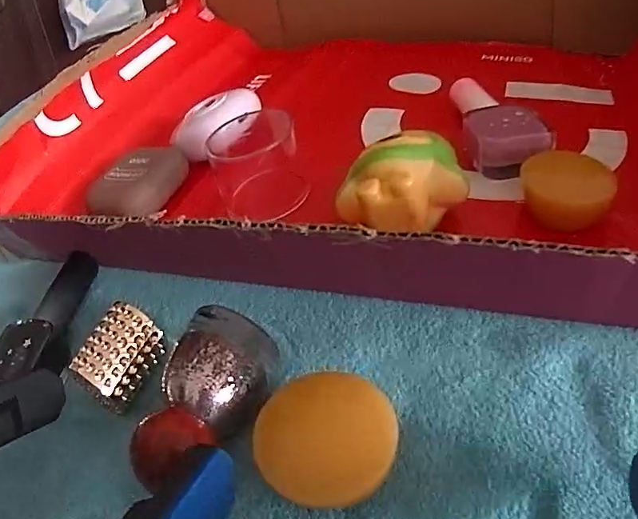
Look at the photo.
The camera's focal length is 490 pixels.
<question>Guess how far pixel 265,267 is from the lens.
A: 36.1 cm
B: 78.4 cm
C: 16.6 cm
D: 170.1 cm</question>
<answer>C</answer>
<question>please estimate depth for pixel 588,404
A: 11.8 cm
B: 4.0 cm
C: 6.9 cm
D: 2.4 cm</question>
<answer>A</answer>
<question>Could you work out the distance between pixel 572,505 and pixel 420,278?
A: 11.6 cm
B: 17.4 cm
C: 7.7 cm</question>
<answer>C</answer>
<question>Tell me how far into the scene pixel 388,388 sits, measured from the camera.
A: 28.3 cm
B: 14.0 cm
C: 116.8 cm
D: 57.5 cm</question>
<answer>B</answer>
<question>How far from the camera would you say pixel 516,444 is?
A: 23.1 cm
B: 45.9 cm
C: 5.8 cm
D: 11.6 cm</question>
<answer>D</answer>
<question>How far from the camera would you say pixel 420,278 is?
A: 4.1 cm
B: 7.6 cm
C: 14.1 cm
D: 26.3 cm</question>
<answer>C</answer>
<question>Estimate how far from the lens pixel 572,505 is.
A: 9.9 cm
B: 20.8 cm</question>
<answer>A</answer>
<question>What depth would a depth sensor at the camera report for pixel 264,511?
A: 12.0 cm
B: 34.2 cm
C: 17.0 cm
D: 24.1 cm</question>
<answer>A</answer>
